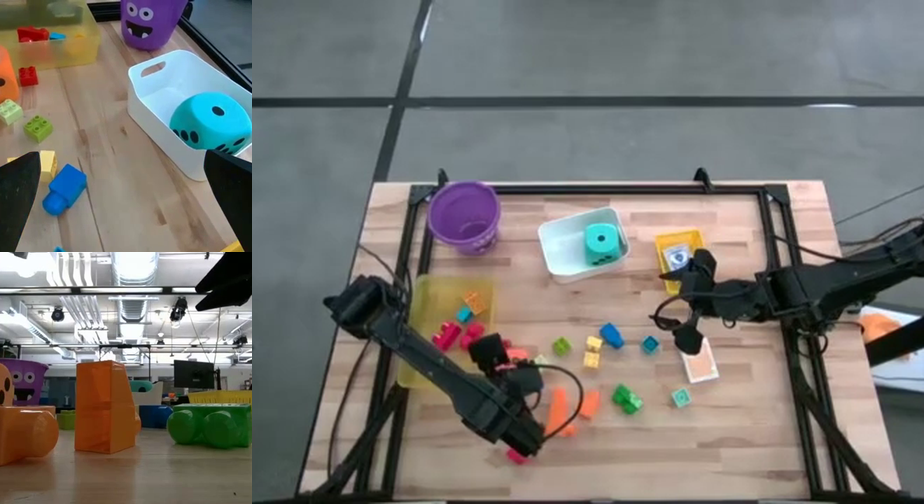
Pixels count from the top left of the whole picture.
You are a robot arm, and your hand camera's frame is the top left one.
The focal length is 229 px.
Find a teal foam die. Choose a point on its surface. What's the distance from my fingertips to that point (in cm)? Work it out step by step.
Where the fingertips would meet: at (129, 163), depth ~ 10.9 cm
Teal foam die: at (211, 124), depth ~ 28.6 cm
Forward = object depth - fingertip depth = 28.6 - 10.9 = 17.7 cm
Right of the fingertips ~ 12.1 cm
Down from the fingertips ~ -1.9 cm
Total distance = sqrt(forward**2 + right**2 + down**2) = sqrt(17.7**2 + 12.1**2 + (-1.9)**2) = 21.5 cm
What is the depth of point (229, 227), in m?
0.291
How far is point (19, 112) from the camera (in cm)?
37.8
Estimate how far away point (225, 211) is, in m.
0.093
